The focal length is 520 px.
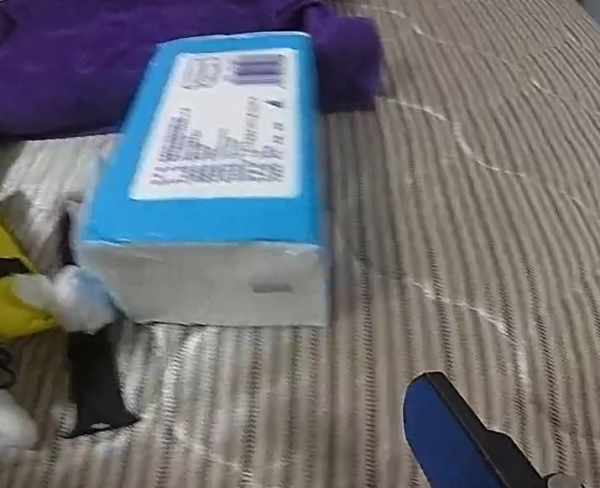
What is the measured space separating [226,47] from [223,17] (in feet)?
0.525

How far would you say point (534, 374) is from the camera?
0.665 feet

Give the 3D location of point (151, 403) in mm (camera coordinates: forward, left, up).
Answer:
(200, 59, -66)

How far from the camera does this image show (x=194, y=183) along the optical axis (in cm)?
19.5

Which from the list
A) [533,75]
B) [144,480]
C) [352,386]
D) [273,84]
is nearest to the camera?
[144,480]

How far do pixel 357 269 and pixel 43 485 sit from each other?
16.8cm

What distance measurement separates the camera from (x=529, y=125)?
311 mm

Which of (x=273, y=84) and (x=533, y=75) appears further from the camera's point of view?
(x=533, y=75)

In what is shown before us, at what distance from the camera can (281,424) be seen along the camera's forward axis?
19.5 centimetres

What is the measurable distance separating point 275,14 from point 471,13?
18.5 cm

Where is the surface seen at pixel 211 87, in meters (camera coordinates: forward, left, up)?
(0.240, 0.041, 0.075)

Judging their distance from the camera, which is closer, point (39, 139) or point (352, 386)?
point (352, 386)

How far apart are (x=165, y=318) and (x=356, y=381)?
8.5 centimetres

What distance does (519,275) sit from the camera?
0.235 meters

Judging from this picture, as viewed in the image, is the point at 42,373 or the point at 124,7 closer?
the point at 42,373

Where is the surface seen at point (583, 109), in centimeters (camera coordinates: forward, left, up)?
(32.5, -20.9, 9.2)

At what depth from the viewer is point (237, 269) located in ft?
0.618

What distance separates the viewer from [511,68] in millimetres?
357

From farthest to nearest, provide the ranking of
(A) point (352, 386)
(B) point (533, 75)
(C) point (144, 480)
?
(B) point (533, 75) → (A) point (352, 386) → (C) point (144, 480)

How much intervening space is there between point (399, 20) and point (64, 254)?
0.329 metres

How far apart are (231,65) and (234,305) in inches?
4.85

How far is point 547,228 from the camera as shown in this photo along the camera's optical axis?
9.97 inches

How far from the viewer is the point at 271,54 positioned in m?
0.259
